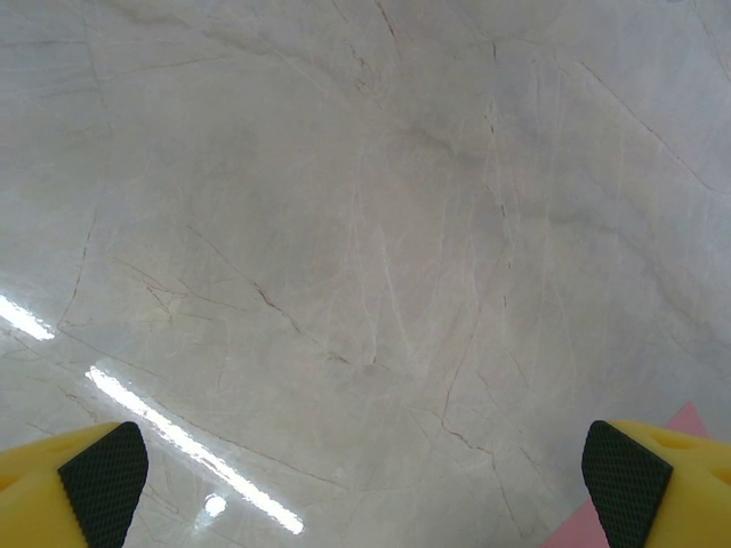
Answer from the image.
### point (174, 386) or point (593, 268) nearer to camera
Point (174, 386).

### Relative to the camera, is point (512, 277) farther off than point (227, 115)?
Yes.

### Which is closer to where the photo was taken from, point (97, 453) or point (201, 186)?
Point (97, 453).

